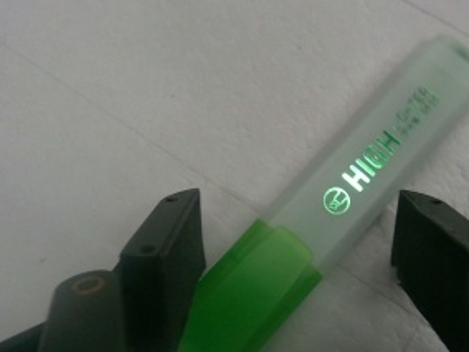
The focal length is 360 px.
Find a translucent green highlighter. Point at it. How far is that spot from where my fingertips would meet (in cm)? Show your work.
Where the fingertips would meet: pixel (295, 217), depth ≈ 11.2 cm
Translucent green highlighter: pixel (263, 276), depth ≈ 8.9 cm
Forward = object depth − fingertip depth = 8.9 − 11.2 = -2.3 cm
Right of the fingertips ≈ -1.0 cm
Down from the fingertips ≈ 1.3 cm
Total distance = √(forward² + right² + down²) = √((-2.3)² + (-1.0)² + 1.3²) = 2.8 cm
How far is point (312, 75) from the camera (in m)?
0.12
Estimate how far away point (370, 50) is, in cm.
12.2
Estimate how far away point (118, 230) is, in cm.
10.8
